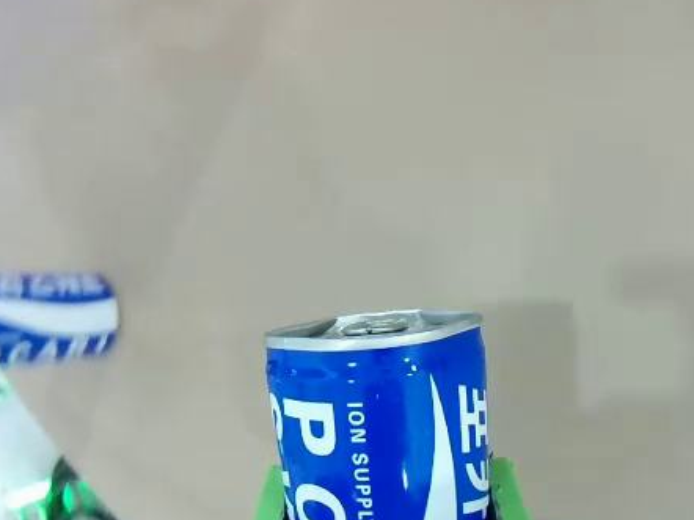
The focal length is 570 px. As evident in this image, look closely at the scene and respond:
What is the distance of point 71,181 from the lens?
0.372 m

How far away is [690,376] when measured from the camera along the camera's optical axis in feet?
0.647

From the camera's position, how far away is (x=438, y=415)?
0.343ft

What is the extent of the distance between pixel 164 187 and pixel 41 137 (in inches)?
6.03

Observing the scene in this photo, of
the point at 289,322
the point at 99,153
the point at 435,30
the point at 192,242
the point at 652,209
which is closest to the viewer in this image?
the point at 652,209

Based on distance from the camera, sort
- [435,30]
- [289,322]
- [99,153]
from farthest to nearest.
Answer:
1. [99,153]
2. [289,322]
3. [435,30]

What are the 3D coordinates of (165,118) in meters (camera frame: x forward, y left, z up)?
(0.330, 0.110, 0.087)

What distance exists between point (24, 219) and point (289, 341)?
38.1cm

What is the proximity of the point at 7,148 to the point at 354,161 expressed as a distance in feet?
1.079

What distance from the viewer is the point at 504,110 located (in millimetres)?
238

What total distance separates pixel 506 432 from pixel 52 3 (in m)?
0.461

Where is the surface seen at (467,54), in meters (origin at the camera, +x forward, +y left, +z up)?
(0.247, -0.053, 0.095)

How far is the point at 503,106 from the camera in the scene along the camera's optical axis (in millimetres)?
238

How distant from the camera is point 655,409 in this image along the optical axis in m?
0.203

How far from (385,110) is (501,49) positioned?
0.201ft

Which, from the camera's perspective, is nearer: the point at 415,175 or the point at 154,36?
the point at 415,175

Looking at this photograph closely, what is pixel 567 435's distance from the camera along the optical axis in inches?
8.62

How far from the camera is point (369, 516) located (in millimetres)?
104

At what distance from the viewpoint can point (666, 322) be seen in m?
0.203

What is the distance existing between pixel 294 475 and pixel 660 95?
8.06 inches

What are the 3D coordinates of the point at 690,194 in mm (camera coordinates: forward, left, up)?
(201, -137, 29)

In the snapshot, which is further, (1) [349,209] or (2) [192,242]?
(2) [192,242]

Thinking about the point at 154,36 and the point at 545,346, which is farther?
the point at 154,36
